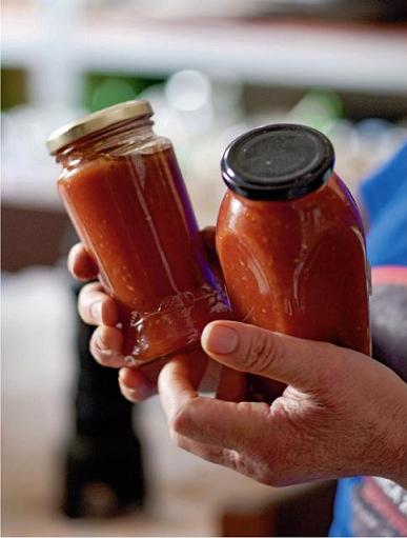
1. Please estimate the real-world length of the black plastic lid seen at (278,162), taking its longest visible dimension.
2.4 inches
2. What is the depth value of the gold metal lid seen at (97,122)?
35.5 inches
